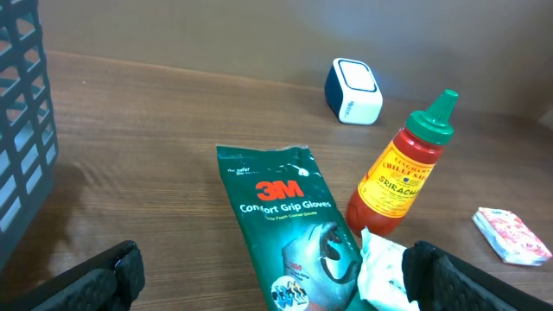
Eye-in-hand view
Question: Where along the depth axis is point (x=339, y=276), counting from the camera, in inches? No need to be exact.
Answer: 10

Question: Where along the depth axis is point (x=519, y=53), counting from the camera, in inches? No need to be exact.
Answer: 28

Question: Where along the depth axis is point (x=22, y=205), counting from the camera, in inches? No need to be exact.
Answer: 9

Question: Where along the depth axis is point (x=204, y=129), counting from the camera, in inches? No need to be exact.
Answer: 17

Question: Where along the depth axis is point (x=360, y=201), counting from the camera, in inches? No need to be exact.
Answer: 13

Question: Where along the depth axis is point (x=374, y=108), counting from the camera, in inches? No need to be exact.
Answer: 21

